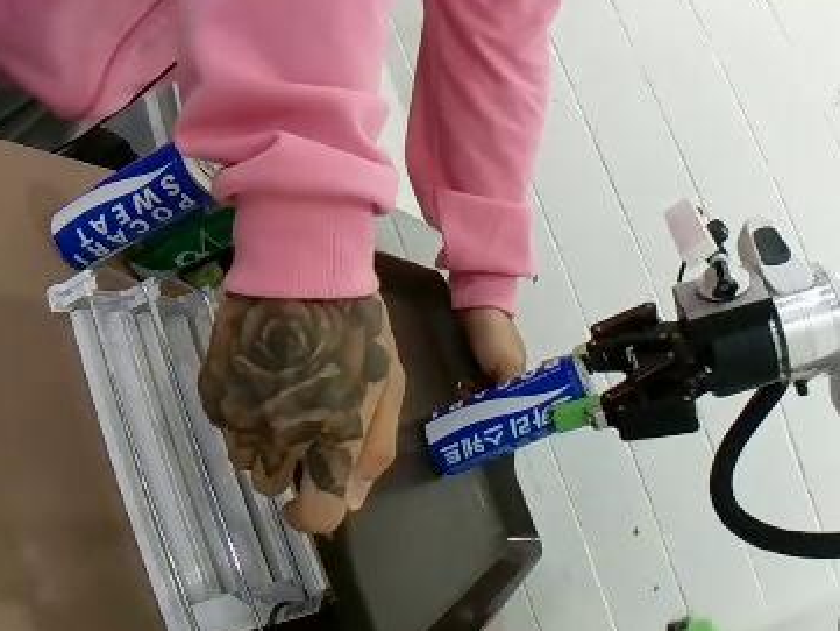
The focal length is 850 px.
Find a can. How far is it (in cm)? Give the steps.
Location: (506, 422)
Edge pixels: (432, 452), (586, 382)
Span in pixels = √((586 − 432)² + (452 − 382)²) = 169 px
Real span ≈ 13.2 cm
Depth = focal length × real span / span in pixels = 850 × 13.2 / 169 = 66.4 cm
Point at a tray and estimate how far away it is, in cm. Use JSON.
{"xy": [424, 559], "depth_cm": 63.3}
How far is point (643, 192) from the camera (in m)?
2.05
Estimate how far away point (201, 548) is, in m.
0.60
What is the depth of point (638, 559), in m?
2.09
